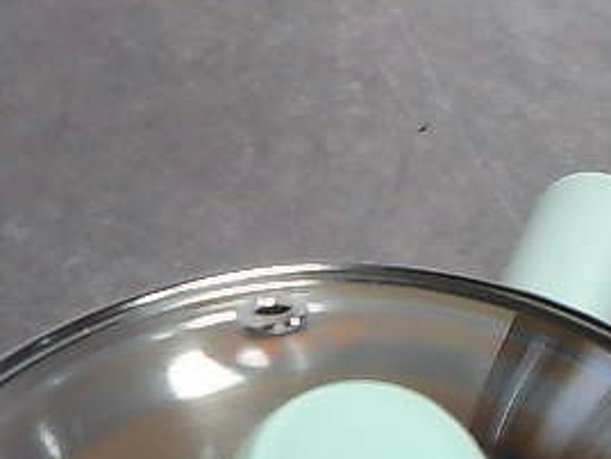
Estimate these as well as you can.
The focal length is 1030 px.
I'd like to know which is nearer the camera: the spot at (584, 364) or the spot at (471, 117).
spot at (584, 364)
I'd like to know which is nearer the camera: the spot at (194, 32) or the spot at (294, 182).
spot at (294, 182)
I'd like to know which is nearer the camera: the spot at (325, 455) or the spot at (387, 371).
spot at (325, 455)
